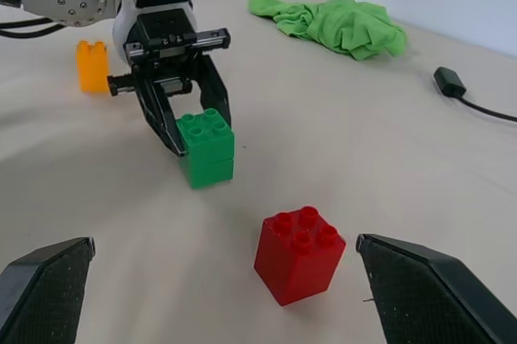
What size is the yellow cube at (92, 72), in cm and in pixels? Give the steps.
Physical span ≈ 4.6 cm
Endpoints: (92, 43), (92, 93)
Apparent span = 93 - 43 = 50 px
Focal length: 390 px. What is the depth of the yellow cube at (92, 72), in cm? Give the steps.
Depth = focal length * physical span / apparent span = 390 * 4.6 / 50 = 35.9 cm
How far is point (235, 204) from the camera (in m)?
0.27
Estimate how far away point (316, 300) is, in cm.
20.9
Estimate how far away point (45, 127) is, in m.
0.33
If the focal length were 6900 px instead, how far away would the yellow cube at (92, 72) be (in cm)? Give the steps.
Depth = focal length * physical span / apparent span = 6900 * 4.6 / 50 = 634.8 cm
